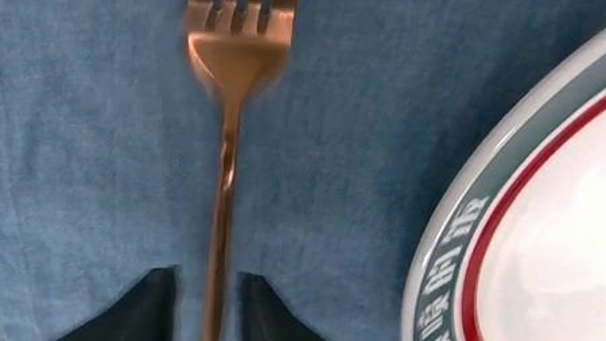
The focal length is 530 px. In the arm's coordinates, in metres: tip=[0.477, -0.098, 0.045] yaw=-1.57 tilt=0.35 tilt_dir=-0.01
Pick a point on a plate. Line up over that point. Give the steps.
Plate: pixel (550, 235)
Going straight down, the gripper lands at: (207, 246)
Gap right in the image ≈ 0.105 m
Gap up in the image ≈ 0.007 m
Image right, in the arm's axes = (cos(yaw), sin(yaw)) = (cos(-1.57), sin(-1.57)) = (0.001, -1.000)
Image up, in the arm's axes = (-sin(yaw), cos(yaw)) = (1.000, 0.001)
Move = gap right · image right + gap up · image up = 0.105 · (0.001, -1.000) + 0.007 · (1.000, 0.001) = (0.007, -0.105) m
New position = tip + move = (0.477, -0.098) + (0.007, -0.105) = (0.484, -0.203) m
Length of the move = √(0.007² + (-0.105)²) = 0.105 m
Lined up before the move (within 0.02 m)? 0.105 ≥ 0.02, so no
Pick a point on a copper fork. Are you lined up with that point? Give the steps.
Copper fork: pixel (229, 58)
Going straight down, the gripper lands at: (207, 246)
Gap right in the image ≈ 0.007 m
Gap up in the image ≈ 0.058 m
Image right, in the arm's axes = (cos(yaw), sin(yaw)) = (cos(-1.57), sin(-1.57)) = (0.001, -1.000)
Image up, in the arm's axes = (-sin(yaw), cos(yaw)) = (1.000, 0.001)
Move = gap right · image right + gap up · image up = 0.007 · (0.001, -1.000) + 0.058 · (1.000, 0.001) = (0.058, -0.007) m
New position = tip + move = (0.477, -0.098) + (0.058, -0.007) = (0.535, -0.105) m
Length of the move = √(0.058² + (-0.007)²) = 0.058 m
Lined up (within 0.02 m)? 0.058 ≥ 0.02, so no
